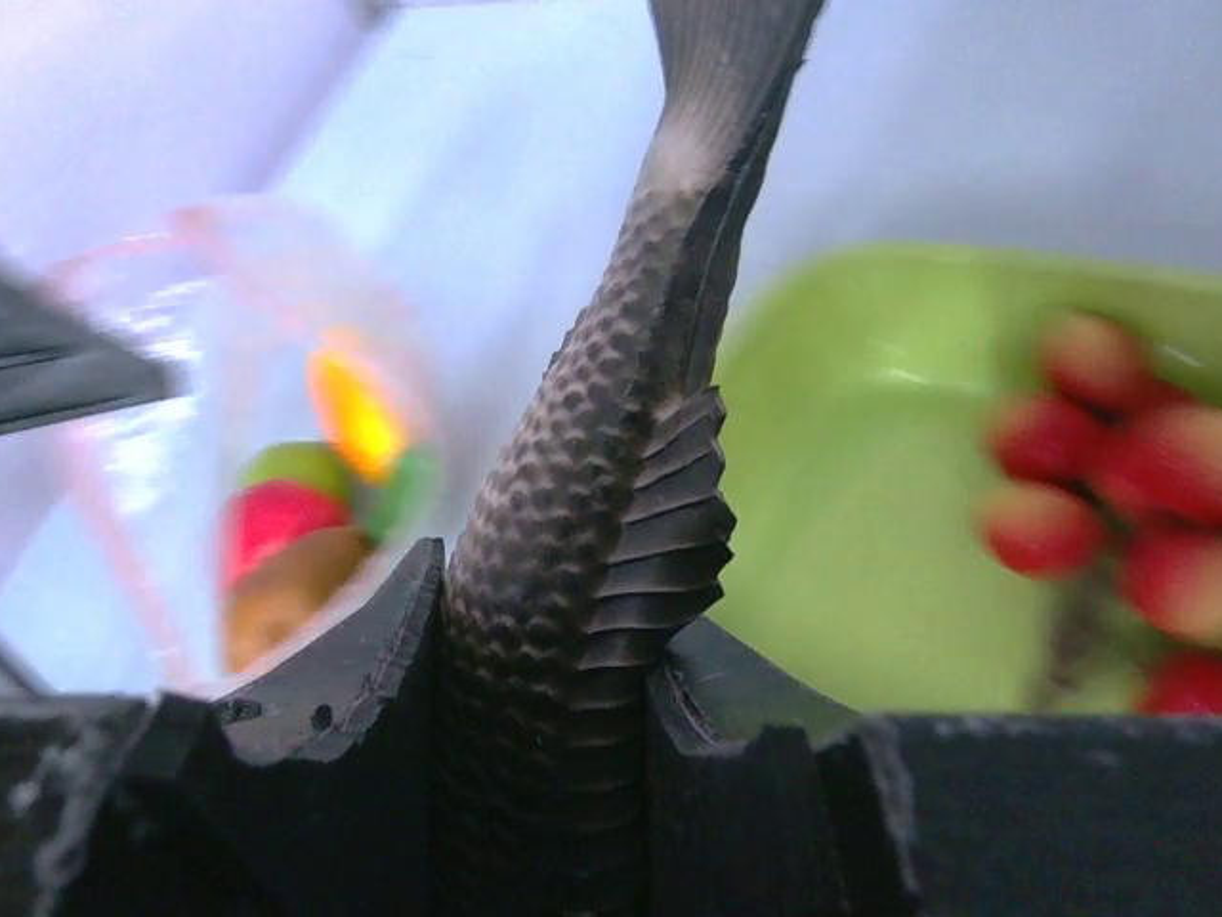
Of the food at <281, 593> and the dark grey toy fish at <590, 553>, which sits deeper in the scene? I think the food.
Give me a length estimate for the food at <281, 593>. That's around 8.9 cm.
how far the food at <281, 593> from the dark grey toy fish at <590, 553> About 34.1 cm, straight-line.
